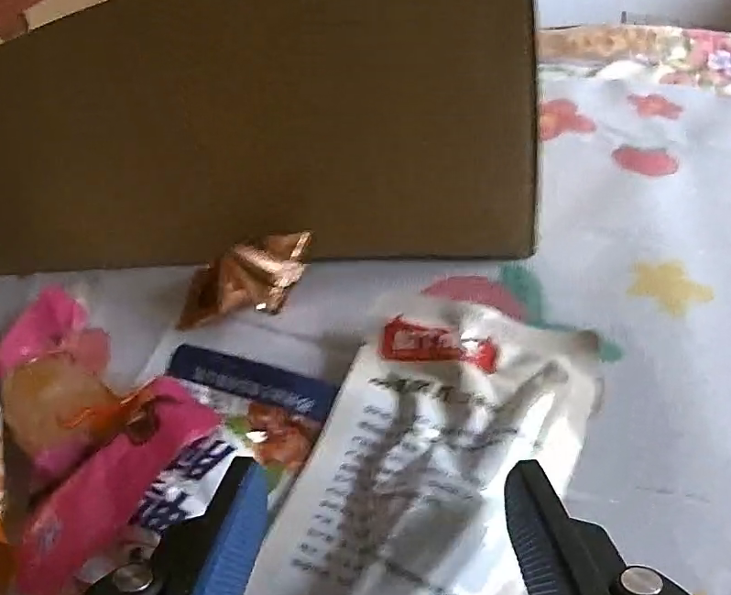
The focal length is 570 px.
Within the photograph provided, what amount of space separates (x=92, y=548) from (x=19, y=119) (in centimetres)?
17.3

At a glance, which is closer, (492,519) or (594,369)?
(492,519)

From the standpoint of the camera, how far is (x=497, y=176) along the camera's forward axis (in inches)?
7.42

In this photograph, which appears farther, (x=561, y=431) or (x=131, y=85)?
(x=131, y=85)

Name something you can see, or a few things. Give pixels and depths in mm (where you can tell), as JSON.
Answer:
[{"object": "floral bedspread", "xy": [719, 267], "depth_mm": 191}, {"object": "clear pouch", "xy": [399, 525]}]

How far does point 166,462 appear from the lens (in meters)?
0.135

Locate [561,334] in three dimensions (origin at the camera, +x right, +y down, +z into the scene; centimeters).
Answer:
(6.5, 1.2, 17.9)

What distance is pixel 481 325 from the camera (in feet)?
0.595

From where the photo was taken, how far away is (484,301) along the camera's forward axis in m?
0.200

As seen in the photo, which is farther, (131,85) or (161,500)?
(131,85)

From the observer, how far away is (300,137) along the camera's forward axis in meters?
0.189

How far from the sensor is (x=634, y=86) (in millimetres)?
313

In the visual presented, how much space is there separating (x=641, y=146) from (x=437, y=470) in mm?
214

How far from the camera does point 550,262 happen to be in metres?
0.209

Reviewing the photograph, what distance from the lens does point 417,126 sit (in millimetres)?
180

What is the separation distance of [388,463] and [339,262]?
0.339 feet

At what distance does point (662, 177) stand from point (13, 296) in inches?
13.20

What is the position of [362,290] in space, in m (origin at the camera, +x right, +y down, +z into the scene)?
(-0.001, -0.003, 0.214)
